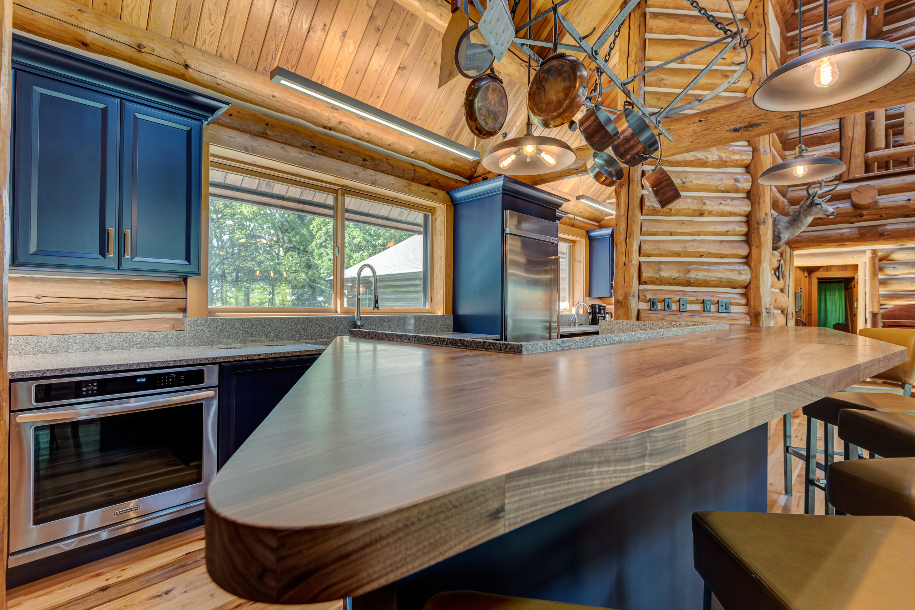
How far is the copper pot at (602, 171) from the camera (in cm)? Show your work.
Endpoints: (591, 155), (617, 182)
Physical size ≈ 21.1 cm
Apparent size = √((617 - 591)² + (182 - 155)²) = 37 px
Focal length ≈ 410 px
Depth = focal length × physical size / apparent size = 410 × 21.1 / 37 = 233.8 cm
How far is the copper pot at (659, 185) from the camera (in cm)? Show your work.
Endpoints: (651, 170), (674, 201)
Physical size ≈ 24.7 cm
Apparent size = √((674 - 651)² + (201 - 170)²) = 39 px
Depth = focal length × physical size / apparent size = 410 × 24.7 / 39 = 259.7 cm
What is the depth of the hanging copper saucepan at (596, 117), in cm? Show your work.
Endpoints: (596, 69), (617, 139)
Physical size ≈ 33.2 cm
Apparent size = √((617 - 596)² + (139 - 69)²) = 73 px
Depth = focal length × physical size / apparent size = 410 × 33.2 / 73 = 186.5 cm
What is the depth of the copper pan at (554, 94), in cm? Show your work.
Endpoints: (556, 53), (556, 127)
Physical size ≈ 29.5 cm
Apparent size = 127 - 53 = 74 px
Depth = focal length × physical size / apparent size = 410 × 29.5 / 74 = 163.4 cm
